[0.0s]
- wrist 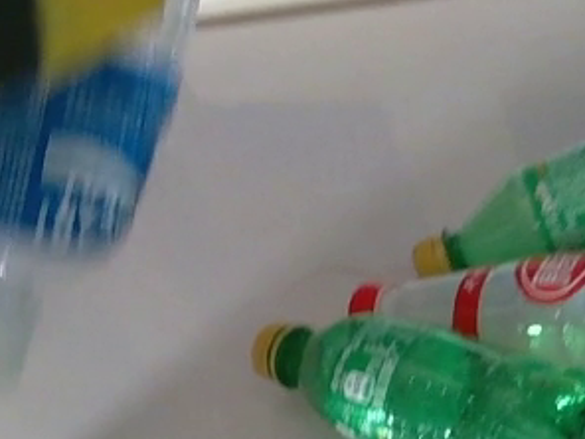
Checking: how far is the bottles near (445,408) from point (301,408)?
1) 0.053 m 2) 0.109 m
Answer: 2
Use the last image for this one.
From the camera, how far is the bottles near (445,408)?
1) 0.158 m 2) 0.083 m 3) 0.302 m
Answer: 3
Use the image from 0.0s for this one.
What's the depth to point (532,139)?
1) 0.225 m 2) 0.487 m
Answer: 2
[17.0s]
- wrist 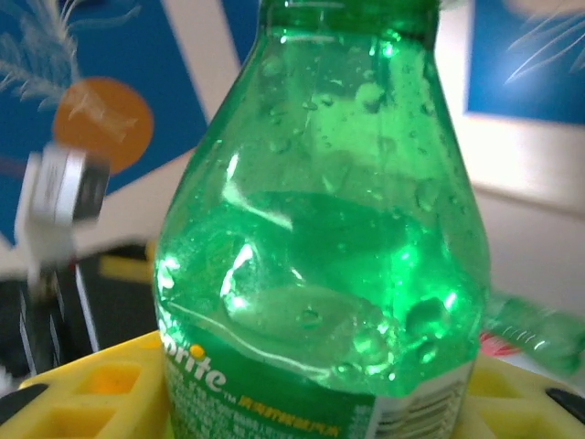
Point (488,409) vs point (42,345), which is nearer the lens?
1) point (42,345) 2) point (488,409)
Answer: 2
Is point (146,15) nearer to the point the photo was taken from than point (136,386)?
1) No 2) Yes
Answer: 1
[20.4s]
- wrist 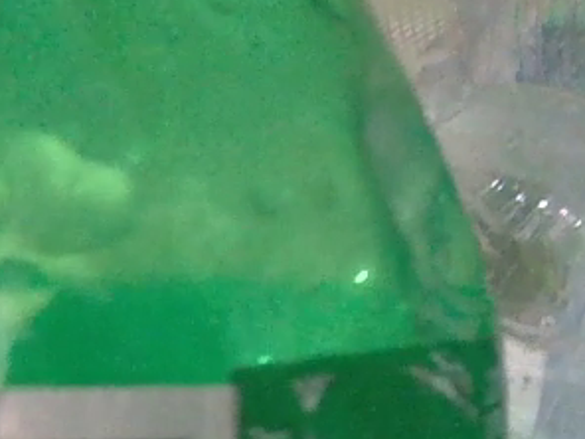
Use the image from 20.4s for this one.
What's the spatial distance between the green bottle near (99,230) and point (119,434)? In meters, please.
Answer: 0.015 m.
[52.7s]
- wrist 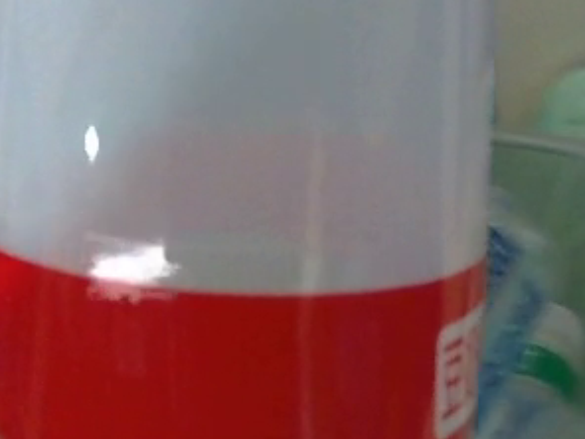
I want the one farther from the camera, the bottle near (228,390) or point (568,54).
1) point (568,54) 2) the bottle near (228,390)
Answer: 1
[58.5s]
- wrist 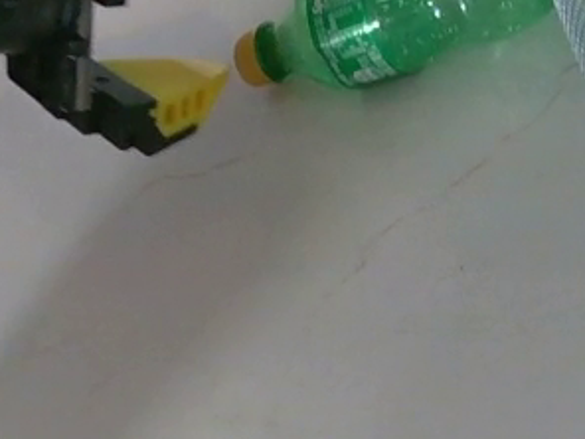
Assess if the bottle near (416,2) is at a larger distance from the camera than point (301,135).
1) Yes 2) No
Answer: 2
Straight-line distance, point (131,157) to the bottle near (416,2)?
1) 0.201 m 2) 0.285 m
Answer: 1
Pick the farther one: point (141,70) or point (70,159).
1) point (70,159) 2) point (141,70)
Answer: 1
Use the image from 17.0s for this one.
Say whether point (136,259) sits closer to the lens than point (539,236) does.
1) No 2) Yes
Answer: 2
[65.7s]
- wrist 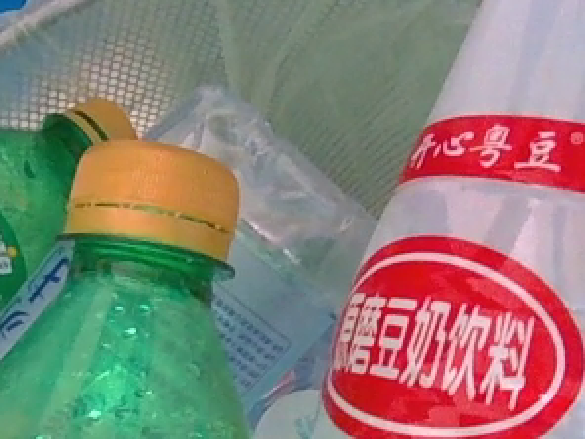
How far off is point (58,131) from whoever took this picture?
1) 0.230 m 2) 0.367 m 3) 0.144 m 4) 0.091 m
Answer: 1
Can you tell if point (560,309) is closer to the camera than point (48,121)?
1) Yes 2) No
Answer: 1
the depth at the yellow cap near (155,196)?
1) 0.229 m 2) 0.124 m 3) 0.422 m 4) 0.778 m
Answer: 2
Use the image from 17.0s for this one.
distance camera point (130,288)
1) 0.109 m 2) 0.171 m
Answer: 2
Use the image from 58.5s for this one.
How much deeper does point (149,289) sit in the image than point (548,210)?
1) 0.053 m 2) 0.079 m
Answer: 2
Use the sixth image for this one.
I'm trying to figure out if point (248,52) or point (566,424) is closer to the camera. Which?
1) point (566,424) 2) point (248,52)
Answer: 1
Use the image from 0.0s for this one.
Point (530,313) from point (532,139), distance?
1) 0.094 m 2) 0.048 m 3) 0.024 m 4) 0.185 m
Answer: 4
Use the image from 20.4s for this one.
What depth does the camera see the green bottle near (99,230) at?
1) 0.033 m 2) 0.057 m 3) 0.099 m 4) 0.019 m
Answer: 2
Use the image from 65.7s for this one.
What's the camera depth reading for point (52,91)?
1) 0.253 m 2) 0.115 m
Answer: 1
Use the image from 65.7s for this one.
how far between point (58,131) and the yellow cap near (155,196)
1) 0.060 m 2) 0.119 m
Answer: 2
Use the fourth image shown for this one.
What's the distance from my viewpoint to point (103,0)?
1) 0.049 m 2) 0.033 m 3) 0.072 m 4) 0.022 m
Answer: 1
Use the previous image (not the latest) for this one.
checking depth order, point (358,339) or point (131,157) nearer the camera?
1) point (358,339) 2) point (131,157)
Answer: 1
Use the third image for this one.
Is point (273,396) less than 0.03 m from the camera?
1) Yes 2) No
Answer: 2
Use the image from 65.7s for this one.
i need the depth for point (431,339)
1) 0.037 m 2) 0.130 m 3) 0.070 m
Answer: 2
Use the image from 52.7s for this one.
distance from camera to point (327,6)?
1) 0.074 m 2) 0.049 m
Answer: 2
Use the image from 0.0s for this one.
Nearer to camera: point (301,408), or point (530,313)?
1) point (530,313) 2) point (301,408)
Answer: 1
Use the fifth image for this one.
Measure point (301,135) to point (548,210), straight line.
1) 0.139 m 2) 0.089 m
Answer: 1
